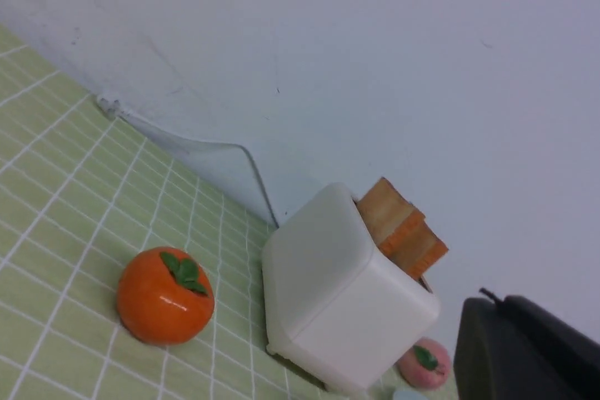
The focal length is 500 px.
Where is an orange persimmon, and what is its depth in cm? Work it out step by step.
Location: (164, 292)
Edge pixels: (129, 263), (198, 332)
Size in pixels = √((198 - 129)² + (332 - 263)²) = 98 px
Actual size ≈ 7.9 cm
Depth = focal length · actual size / size in pixels = 500 · 7.9 / 98 = 40.3 cm
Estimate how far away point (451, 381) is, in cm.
95.6
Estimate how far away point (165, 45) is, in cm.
73.2
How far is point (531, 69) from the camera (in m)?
0.800
